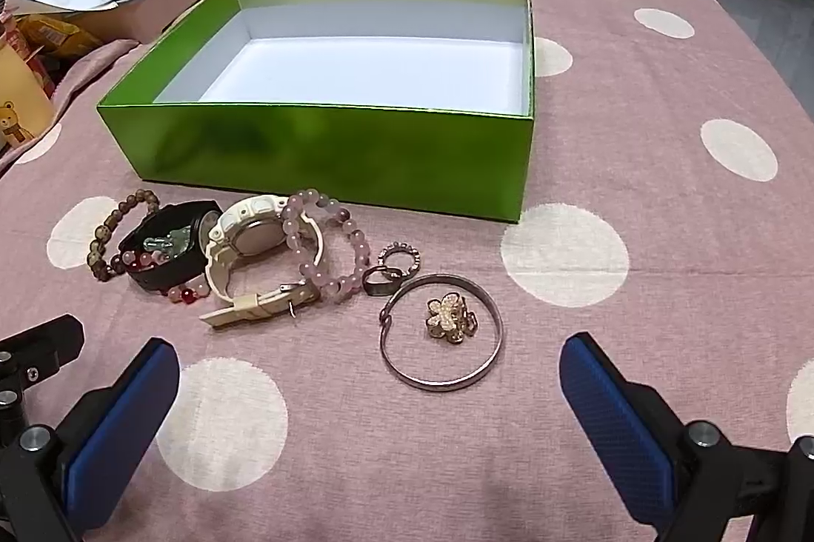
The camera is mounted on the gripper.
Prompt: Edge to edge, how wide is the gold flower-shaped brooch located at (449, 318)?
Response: About 2.2 centimetres

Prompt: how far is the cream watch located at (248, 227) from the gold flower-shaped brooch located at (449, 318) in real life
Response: About 11.0 centimetres

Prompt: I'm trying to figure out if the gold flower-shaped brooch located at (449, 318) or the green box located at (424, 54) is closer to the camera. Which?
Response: The gold flower-shaped brooch

